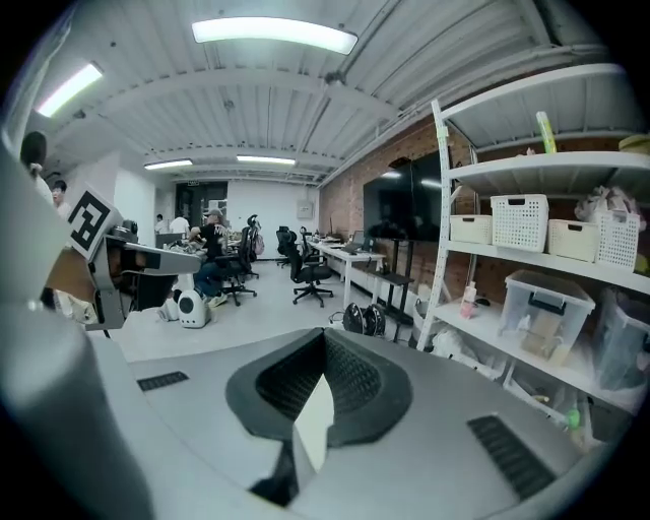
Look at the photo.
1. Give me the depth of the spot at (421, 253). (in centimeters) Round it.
164cm
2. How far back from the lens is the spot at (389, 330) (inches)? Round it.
62in
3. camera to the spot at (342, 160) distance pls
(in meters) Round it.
3.52m
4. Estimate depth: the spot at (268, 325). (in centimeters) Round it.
161cm
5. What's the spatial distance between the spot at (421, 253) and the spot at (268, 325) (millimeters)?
1963mm
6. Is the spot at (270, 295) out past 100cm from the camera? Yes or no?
yes
